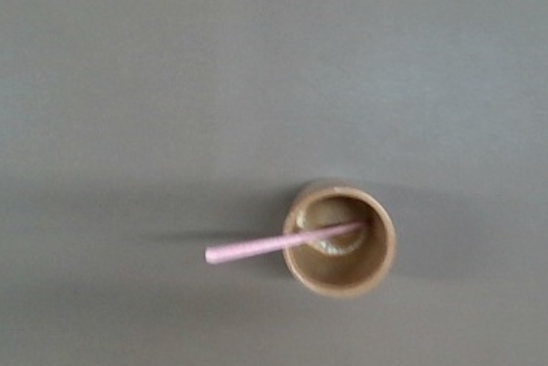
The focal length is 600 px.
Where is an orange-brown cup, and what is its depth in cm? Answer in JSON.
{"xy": [348, 264], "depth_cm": 51.0}
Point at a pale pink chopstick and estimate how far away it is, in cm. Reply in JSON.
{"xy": [218, 254], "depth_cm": 42.4}
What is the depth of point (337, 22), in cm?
52.2
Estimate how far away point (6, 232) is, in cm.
55.3
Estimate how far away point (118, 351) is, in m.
0.575
